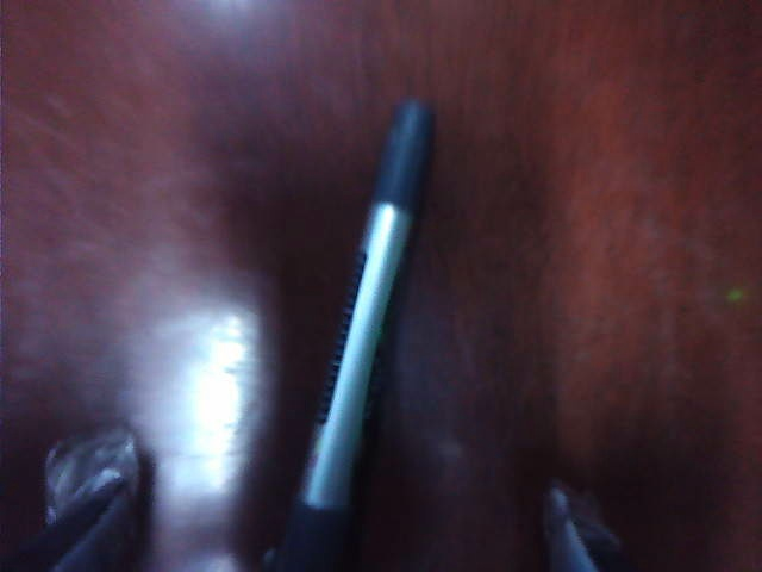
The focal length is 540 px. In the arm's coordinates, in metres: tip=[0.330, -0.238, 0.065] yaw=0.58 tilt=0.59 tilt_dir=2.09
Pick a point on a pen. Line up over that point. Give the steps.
Pen: at (363, 346)
Going straight down, the gripper lands at: (338, 501)
Offset right in the image ≈ 0.004 m
Offset up in the image ≈ 0.027 m
Image right, in the arm's axes = (cos(yaw), sin(yaw)) = (cos(0.58), sin(0.58)) = (0.836, 0.548)
Image up, in the arm's axes = (-sin(yaw), cos(yaw)) = (-0.548, 0.836)
Move = offset right × image right + offset up × image up = 0.004 × (0.836, 0.548) + 0.027 × (-0.548, 0.836) = (-0.011, 0.025) m
New position = tip + move = (0.330, -0.238) + (-0.011, 0.025) = (0.319, -0.213) m
Length of the move = √((-0.011)² + 0.025²) = 0.027 m
Lined up to begin with (within 0.02 m)? 0.027 ≥ 0.02, so no
